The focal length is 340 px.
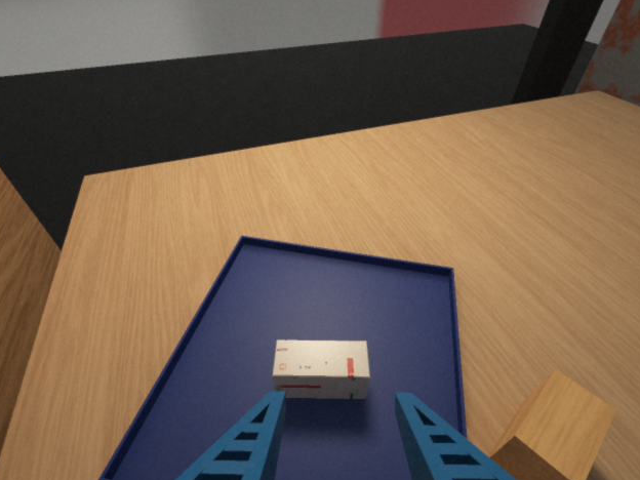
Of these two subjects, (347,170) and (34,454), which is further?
(347,170)

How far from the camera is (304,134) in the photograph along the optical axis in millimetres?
2449

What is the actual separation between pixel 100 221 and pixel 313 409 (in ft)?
1.322

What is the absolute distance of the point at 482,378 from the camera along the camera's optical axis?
0.315m

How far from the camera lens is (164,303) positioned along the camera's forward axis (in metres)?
0.380

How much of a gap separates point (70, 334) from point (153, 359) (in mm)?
100

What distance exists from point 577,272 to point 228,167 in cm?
52.6

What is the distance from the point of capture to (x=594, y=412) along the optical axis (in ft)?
0.772

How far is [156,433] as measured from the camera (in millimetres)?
280

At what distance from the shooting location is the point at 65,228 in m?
1.716

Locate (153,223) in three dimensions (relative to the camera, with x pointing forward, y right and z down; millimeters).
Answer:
(482, -236, -24)

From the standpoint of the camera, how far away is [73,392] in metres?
0.308

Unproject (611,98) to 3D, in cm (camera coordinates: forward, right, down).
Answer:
(79.9, 68.1, -32.9)

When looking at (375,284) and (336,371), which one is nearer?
(336,371)

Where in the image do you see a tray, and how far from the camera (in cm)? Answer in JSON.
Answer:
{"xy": [303, 309], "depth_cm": 36.9}

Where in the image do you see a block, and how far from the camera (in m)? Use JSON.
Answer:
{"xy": [554, 435], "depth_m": 0.225}

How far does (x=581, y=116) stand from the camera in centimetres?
73.1

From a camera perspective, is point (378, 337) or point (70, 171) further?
point (70, 171)

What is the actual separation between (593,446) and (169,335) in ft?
1.168

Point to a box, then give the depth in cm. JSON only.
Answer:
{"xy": [321, 369], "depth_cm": 27.5}
